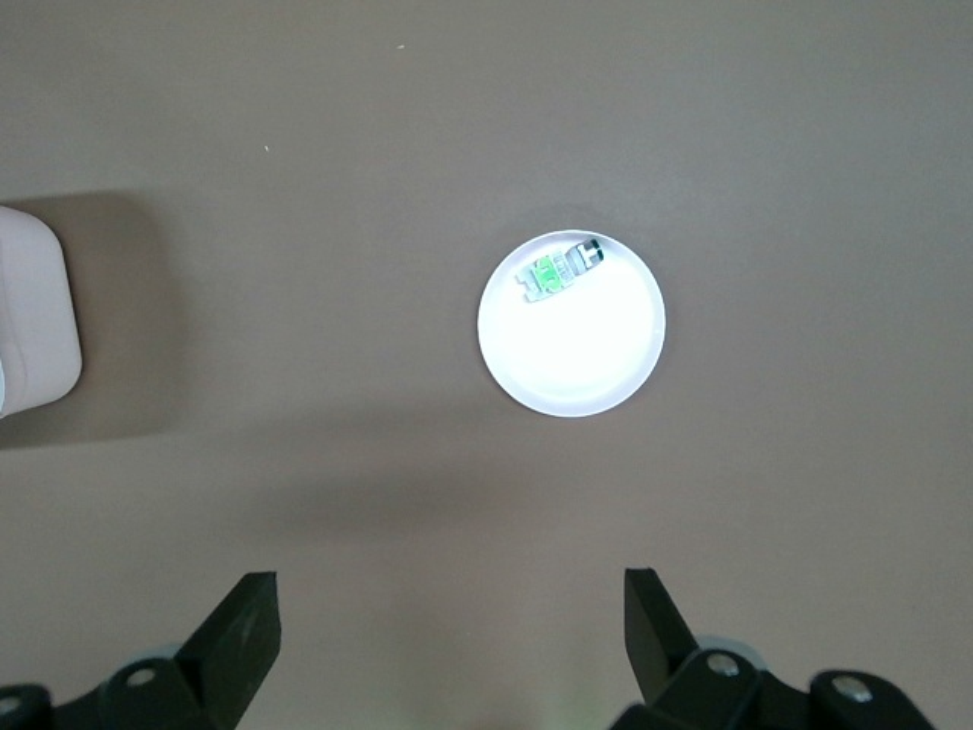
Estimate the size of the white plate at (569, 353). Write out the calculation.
Physical size ≈ 18.5 cm
Edge pixels: (478, 323), (665, 323)
Size in pixels = 665 - 478 = 187 px
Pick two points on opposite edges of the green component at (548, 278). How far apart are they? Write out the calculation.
Physical size ≈ 3.6 cm
Edge pixels: (539, 258), (555, 293)
Size in pixels = √((555 - 539)² + (293 - 258)²) = 38 px
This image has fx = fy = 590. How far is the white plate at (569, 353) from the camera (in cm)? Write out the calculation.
Depth = focal length · physical size / size in pixels = 590 · 18.5 / 187 = 58.4 cm
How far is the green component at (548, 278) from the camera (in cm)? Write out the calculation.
Depth = focal length · physical size / size in pixels = 590 · 3.6 / 38 = 55.9 cm
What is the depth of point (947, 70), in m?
0.553
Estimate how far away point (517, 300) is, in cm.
59.5
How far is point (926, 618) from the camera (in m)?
0.621
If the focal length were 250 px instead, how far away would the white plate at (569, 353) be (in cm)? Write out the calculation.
Depth = focal length · physical size / size in pixels = 250 · 18.5 / 187 = 24.7 cm
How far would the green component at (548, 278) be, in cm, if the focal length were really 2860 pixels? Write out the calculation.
Depth = focal length · physical size / size in pixels = 2860 · 3.6 / 38 = 270.9 cm
